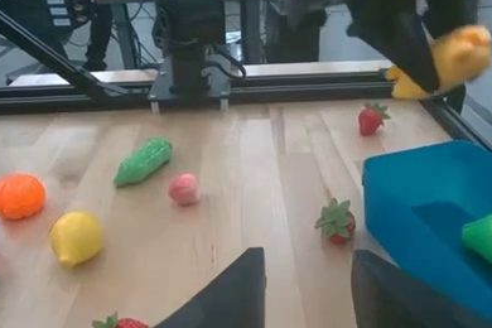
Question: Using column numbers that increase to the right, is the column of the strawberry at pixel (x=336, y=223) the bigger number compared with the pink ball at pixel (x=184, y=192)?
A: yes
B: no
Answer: A

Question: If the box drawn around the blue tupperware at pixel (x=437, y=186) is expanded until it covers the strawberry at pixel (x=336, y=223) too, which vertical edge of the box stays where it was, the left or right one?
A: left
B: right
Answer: B

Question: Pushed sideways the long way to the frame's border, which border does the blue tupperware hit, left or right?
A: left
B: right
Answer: A

